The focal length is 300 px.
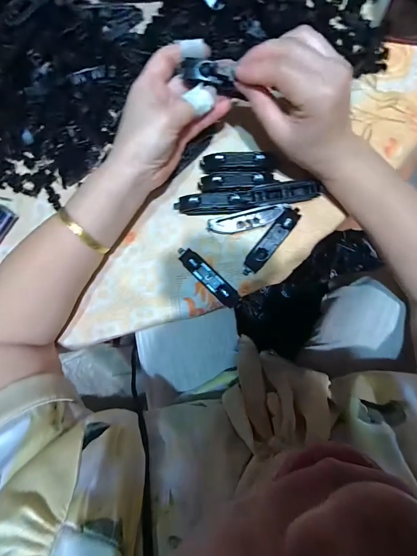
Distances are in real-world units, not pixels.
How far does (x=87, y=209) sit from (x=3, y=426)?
175 millimetres

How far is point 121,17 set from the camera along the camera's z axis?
12.60 inches

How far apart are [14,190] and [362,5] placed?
0.425 metres

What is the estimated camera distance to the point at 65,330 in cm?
32.1

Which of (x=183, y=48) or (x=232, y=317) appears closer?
(x=183, y=48)

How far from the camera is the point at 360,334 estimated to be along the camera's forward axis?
14.44 inches

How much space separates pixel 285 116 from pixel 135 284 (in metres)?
0.209

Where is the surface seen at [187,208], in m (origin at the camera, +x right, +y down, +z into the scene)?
(-0.021, -0.071, 0.307)

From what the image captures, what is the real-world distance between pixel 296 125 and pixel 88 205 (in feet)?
0.604

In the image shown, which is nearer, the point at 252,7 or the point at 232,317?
the point at 252,7

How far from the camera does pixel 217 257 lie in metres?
0.308

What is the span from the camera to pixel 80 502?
17.7cm

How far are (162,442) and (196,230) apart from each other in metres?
0.203

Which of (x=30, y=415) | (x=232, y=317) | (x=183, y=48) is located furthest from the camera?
(x=232, y=317)

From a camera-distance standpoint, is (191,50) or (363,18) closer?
(191,50)

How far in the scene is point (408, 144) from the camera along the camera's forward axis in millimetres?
306

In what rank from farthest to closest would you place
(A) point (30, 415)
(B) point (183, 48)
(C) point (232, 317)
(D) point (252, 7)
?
(C) point (232, 317), (D) point (252, 7), (B) point (183, 48), (A) point (30, 415)

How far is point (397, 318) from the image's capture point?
1.116ft

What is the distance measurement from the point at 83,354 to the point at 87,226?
1.638ft

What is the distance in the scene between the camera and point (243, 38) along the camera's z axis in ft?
1.007

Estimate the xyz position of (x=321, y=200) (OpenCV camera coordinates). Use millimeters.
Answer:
(112, -77, 299)

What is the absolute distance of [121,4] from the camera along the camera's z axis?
1.068 ft

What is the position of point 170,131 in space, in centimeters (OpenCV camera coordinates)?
(-3.1, -12.1, 24.7)
